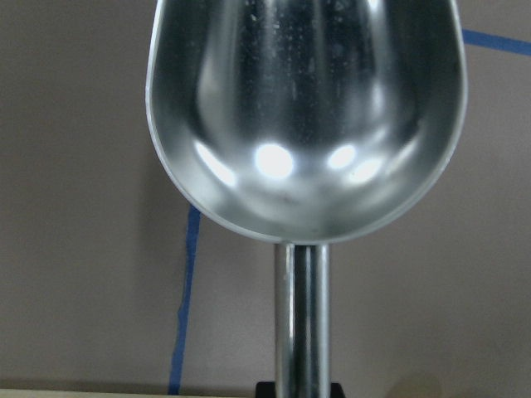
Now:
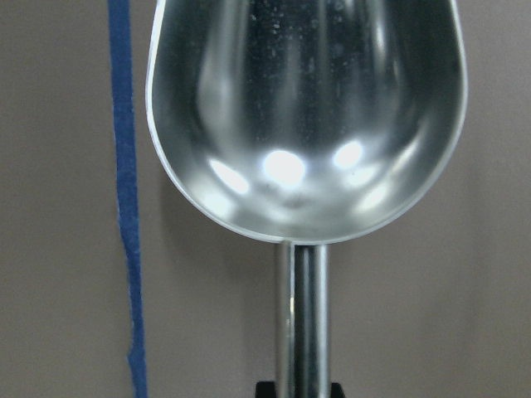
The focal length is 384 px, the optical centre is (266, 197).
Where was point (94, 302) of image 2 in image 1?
[163, 279]
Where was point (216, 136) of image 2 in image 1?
moved
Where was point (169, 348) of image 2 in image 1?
[203, 311]
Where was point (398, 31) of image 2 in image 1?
moved
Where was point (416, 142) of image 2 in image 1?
moved
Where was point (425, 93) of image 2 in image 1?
moved
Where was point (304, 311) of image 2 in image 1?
moved
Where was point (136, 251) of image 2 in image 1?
[193, 253]
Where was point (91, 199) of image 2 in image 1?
[171, 220]
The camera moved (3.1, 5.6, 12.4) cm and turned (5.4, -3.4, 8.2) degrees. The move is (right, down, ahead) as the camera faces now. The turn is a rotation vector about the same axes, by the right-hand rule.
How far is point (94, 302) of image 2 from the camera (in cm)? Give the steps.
In image 1: (163, 279)
Lens distortion: small
With the camera's turn undone = (163, 279) rotated by (-5.4, 3.4, -8.2) degrees = (200, 329)
Shift in x = 200 - 94 = 106 px
Pixels from centre = 200 - 266 = -66 px
Depth = (focal length × move right - pixels from centre × move ahead) / shift = (384 × 3.1 - (-66) × 12.4) / 106 = (1190.4 - (-818.4)) / 106 = 2008.8 / 106 = 19.0 cm
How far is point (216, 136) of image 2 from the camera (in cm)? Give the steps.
In image 1: it moved, so can't triangulate
Estimated depth ≈ 13.9 cm
